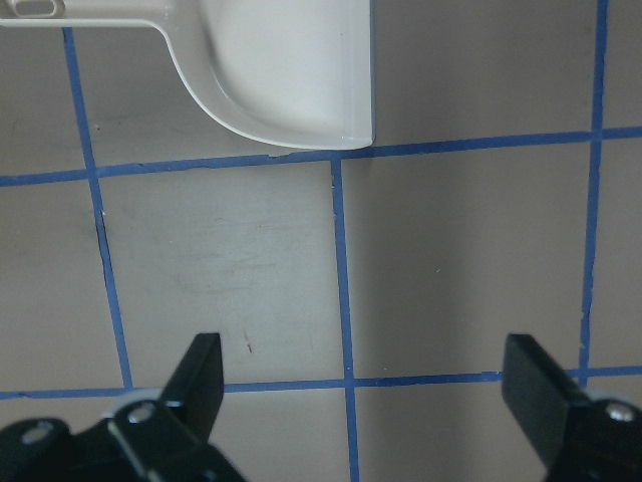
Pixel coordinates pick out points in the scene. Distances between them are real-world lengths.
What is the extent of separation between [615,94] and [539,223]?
0.134 meters

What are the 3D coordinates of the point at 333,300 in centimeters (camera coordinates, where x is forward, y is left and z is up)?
(48.8, -0.8, -6.4)

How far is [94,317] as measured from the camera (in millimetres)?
505

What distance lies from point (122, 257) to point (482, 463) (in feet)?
1.452

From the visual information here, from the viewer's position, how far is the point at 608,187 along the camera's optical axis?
443 mm

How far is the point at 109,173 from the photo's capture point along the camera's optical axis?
18.82 inches

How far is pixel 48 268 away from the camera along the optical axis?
1.633ft

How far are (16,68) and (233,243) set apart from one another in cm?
27.8

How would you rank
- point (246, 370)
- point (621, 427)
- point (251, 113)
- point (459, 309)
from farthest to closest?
point (246, 370) → point (459, 309) → point (251, 113) → point (621, 427)

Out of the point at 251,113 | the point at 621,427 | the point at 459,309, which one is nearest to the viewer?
the point at 621,427

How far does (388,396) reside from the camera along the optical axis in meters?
0.501

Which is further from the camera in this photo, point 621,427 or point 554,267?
point 554,267

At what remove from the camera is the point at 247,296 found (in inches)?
19.37

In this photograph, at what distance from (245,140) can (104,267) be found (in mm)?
205

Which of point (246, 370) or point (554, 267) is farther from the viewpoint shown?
point (246, 370)

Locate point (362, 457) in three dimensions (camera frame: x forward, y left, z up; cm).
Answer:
(51.3, -4.1, -24.1)

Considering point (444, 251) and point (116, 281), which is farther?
point (116, 281)

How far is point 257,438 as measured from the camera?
518 millimetres

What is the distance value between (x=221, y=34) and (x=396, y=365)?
14.65 inches

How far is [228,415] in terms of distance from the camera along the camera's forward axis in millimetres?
516

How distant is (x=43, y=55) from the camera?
1.510 feet

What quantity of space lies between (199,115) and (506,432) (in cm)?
45.8

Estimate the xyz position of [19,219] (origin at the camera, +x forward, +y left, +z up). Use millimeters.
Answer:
(490, 324, 21)
